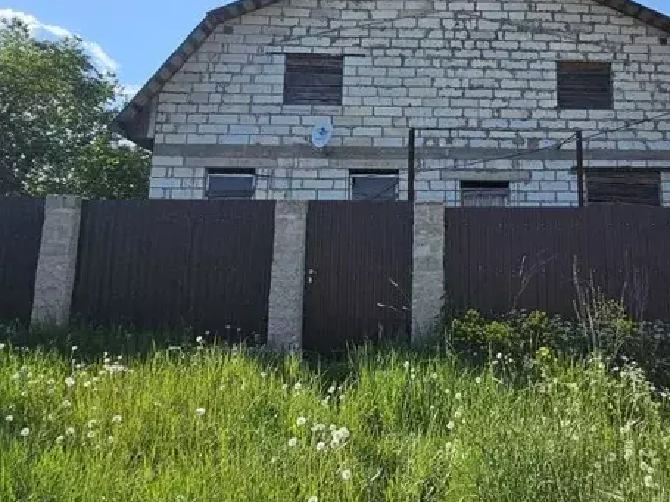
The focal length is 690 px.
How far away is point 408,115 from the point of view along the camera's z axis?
492 inches

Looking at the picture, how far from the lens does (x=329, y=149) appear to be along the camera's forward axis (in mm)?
12564

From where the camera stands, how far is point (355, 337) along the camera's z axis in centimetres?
846

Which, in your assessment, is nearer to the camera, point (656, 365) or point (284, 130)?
point (656, 365)

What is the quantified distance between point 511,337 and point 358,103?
22.1 ft

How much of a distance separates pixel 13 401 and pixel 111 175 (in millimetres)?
19639

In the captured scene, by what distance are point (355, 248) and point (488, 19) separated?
6559 millimetres

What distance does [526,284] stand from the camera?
8093 millimetres

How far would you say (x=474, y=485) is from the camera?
3082mm

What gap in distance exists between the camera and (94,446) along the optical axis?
3964 millimetres

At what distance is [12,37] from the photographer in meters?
22.6

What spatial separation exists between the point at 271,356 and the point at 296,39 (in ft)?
24.3

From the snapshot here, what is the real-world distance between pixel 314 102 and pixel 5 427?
9.38m

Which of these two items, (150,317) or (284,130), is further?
(284,130)

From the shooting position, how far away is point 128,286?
8980mm

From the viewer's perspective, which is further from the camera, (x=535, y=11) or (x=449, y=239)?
(x=535, y=11)

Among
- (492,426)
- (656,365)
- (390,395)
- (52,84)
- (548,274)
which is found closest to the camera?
(492,426)

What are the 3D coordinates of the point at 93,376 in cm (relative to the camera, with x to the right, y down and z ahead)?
(-178, 90, 579)

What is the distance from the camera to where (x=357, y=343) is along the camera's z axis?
8359mm

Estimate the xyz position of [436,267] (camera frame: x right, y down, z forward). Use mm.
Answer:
(1250, 161, 8271)

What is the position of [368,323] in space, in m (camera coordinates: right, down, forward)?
(0.45, 0.81, 8.43)

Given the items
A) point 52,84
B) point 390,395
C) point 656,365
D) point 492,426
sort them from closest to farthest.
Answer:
point 492,426 < point 390,395 < point 656,365 < point 52,84

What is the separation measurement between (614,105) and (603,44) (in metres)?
1.25
